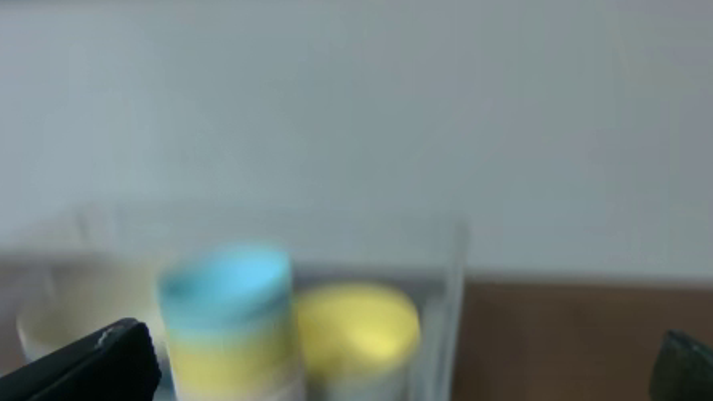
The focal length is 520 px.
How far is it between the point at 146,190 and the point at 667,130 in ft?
2.091

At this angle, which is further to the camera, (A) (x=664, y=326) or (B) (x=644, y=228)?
(B) (x=644, y=228)

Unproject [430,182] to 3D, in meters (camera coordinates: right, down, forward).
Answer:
(0.088, -0.022, 0.607)

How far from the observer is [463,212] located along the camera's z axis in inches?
24.00

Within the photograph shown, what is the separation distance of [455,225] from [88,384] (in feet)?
1.831

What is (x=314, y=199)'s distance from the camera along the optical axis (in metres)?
0.651

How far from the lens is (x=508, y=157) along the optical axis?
57.6cm

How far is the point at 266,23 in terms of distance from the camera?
0.596 m

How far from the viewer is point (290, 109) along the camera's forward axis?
0.621 metres

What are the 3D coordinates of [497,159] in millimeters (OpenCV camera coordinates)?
(161, -47, 579)

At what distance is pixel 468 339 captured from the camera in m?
0.508

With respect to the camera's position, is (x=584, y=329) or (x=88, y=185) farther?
(x=88, y=185)

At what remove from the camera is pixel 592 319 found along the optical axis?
1.719 feet

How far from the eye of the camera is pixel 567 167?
0.564 metres

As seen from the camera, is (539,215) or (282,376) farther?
(539,215)

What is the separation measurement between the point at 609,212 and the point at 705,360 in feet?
1.796

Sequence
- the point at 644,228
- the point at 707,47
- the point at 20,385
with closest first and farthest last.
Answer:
the point at 20,385 → the point at 707,47 → the point at 644,228

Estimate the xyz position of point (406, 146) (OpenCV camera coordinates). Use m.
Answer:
(0.059, -0.063, 0.600)

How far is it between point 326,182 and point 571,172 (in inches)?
11.30

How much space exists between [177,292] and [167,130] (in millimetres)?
420

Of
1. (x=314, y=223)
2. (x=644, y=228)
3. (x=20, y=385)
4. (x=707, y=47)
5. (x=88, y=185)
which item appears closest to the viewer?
(x=20, y=385)

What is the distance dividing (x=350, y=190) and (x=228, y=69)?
0.204 meters

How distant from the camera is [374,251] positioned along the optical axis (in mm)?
655
